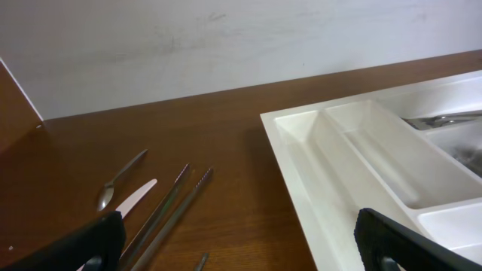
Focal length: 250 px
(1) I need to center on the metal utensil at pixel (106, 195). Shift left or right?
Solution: left
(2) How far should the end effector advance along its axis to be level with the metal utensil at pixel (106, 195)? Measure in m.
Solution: approx. 0.217 metres
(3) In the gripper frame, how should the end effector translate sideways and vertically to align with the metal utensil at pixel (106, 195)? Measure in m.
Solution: left 0.203 metres, down 0.169 metres
